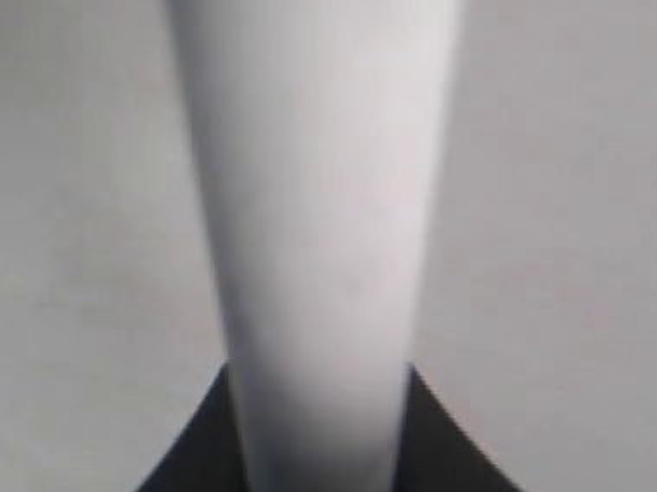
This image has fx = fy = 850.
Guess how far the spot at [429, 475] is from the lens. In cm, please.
Estimated at 8.7 cm.
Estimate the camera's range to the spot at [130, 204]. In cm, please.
It's about 21.5 cm away.
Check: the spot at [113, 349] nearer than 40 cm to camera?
yes
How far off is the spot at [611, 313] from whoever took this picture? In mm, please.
Roughly 209 mm.
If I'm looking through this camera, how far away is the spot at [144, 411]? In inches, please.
Somewhere near 9.2 in.
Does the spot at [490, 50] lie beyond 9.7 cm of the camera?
yes
